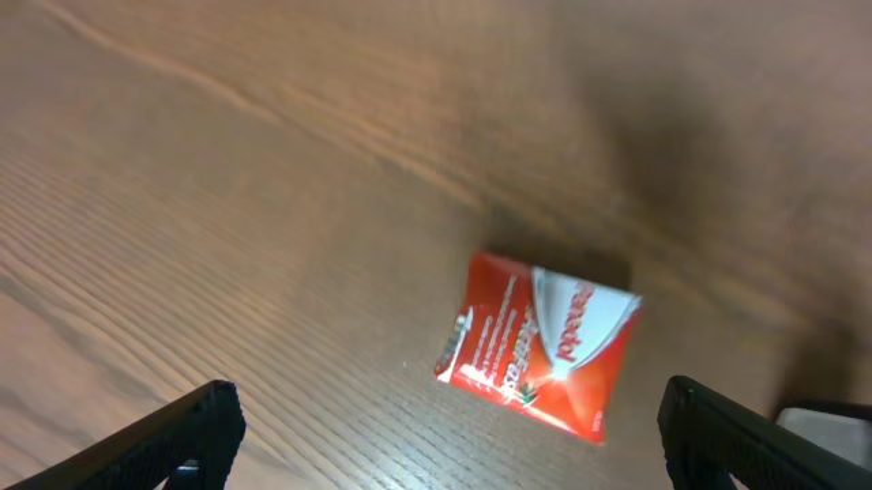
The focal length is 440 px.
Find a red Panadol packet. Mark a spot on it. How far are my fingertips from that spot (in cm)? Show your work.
Where the fingertips would meet: pixel (435, 402), depth: about 9.5 cm
Red Panadol packet: pixel (534, 349), depth: about 20.8 cm
Forward = object depth - fingertip depth = 20.8 - 9.5 = 11.3 cm
Right of the fingertips: about 4.6 cm
Down from the fingertips: about 1.5 cm
Straight-line distance = sqrt(forward^2 + right^2 + down^2) = sqrt(11.3^2 + 4.6^2 + 1.5^2) = 12.3 cm
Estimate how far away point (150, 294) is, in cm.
28.9
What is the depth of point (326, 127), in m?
0.299
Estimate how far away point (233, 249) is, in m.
0.288
